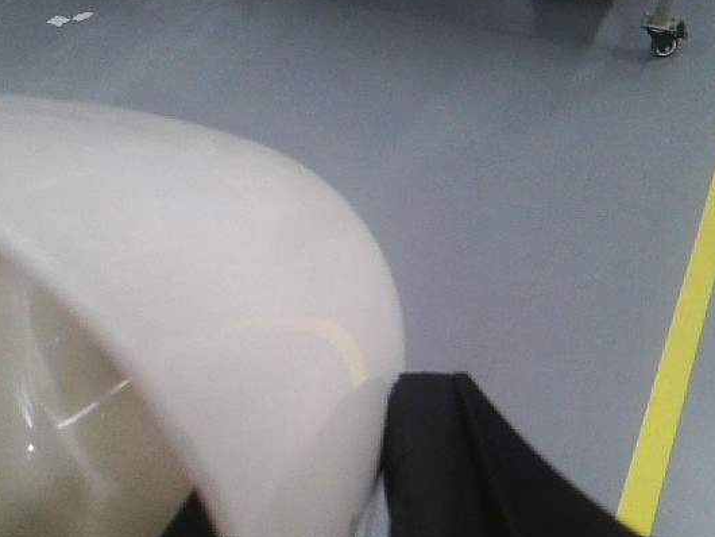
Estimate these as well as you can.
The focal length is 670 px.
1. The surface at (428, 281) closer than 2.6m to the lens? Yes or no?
Yes
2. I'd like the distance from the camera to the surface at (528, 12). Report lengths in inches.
79.2in
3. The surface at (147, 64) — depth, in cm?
198.6cm
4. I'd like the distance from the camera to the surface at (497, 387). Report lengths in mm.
1217mm
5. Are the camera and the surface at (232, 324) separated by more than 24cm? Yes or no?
No
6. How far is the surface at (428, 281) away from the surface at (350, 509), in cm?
128.4cm
